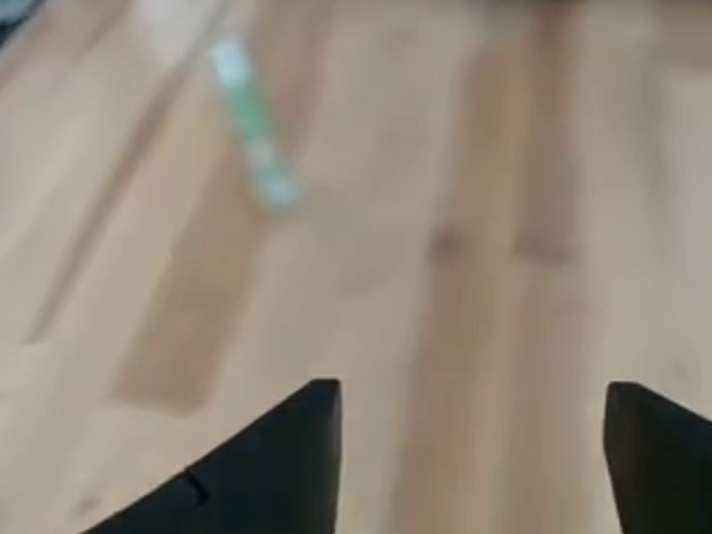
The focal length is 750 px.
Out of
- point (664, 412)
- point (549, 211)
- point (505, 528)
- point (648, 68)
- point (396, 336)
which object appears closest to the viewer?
point (664, 412)

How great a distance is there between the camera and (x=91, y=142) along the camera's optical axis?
465 millimetres

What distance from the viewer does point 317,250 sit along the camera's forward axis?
39.9cm

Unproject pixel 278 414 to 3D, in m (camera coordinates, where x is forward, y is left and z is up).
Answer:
(0.091, 0.009, -0.018)

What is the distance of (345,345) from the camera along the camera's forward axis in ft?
1.175

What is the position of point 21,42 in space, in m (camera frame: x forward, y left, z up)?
(0.537, 0.231, 0.156)

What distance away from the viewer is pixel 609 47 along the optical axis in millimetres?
508

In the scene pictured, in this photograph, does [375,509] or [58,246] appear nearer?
[375,509]

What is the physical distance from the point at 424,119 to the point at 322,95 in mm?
69

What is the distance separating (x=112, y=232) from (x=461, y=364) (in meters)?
0.203

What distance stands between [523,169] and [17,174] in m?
0.295

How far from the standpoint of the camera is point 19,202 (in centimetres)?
43.2

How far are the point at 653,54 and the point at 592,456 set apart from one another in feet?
1.022

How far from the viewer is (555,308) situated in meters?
0.367

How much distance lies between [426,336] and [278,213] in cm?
11.5

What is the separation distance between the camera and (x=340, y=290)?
380mm

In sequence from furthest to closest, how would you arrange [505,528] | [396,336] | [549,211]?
[549,211] > [396,336] > [505,528]

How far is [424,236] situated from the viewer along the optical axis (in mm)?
402

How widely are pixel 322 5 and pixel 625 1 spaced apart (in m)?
0.224

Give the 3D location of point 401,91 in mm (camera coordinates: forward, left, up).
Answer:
(486, -30, 113)

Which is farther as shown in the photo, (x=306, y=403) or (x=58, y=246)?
(x=58, y=246)

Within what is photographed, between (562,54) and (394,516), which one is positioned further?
(562,54)

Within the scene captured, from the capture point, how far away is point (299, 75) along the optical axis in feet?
1.644
